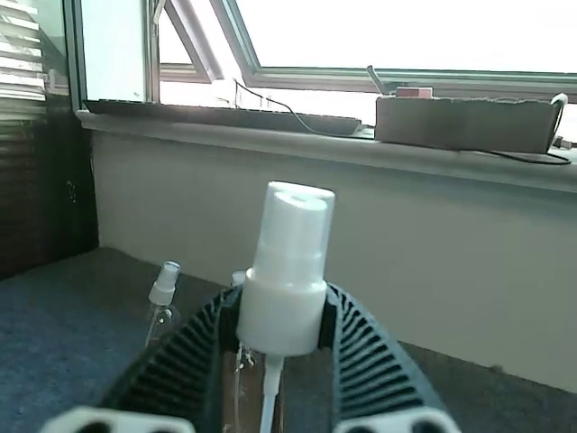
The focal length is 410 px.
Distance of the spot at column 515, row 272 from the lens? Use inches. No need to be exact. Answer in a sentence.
The camera is 18 inches from the spot at column 515, row 272.
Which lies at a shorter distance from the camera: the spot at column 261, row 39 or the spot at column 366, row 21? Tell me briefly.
Looks like the spot at column 366, row 21.
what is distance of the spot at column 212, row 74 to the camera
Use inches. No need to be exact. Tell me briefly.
Approximately 43 inches.
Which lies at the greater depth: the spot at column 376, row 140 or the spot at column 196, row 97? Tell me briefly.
The spot at column 196, row 97, by depth.
